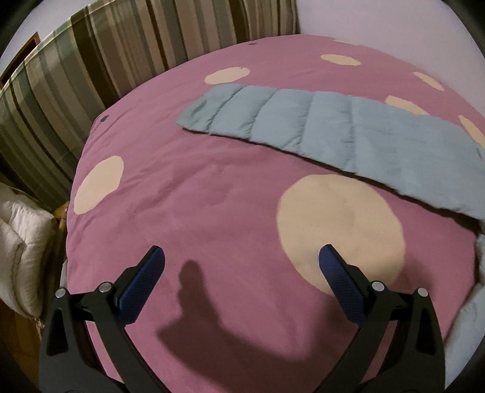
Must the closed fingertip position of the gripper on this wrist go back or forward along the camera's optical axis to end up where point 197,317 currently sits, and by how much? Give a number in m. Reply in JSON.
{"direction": "back", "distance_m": 0.029}

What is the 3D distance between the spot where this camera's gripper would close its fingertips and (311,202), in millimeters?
61

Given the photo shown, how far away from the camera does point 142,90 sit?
0.446 m

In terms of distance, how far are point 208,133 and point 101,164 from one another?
0.179 m

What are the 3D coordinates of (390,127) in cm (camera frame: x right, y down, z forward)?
(17.0, -7.9, 15.5)

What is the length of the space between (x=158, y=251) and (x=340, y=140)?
178mm

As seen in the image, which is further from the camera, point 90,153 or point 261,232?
point 90,153

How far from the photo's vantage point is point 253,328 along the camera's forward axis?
3.69 inches

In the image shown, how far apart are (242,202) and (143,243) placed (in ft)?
0.297

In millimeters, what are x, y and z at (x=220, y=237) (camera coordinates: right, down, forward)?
(-16, 30, 133)

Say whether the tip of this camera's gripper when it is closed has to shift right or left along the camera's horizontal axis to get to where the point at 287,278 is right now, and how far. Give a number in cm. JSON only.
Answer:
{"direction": "right", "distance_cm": 2.9}

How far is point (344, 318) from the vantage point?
0.085 metres

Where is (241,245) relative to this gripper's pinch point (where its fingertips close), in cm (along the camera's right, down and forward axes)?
(-0.1, 0.0, -0.4)

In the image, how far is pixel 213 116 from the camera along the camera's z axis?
0.213 meters

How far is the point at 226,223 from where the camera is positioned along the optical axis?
0.139 metres

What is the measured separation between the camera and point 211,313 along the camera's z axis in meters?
0.103

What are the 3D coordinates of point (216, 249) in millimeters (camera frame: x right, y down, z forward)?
(-18, 38, 128)

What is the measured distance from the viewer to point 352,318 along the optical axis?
0.060m

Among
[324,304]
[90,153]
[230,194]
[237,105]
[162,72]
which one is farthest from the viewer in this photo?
[162,72]

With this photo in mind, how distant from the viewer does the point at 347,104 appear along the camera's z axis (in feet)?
0.624

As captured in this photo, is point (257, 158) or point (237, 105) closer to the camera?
point (257, 158)

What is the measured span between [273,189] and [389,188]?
108mm

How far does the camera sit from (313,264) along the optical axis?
11.1 centimetres

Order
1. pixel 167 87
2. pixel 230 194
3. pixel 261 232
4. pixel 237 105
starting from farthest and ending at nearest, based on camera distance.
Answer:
pixel 167 87, pixel 237 105, pixel 230 194, pixel 261 232

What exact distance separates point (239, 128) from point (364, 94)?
22.2 centimetres

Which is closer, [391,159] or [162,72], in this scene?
[391,159]

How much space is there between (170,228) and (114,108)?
0.517 meters
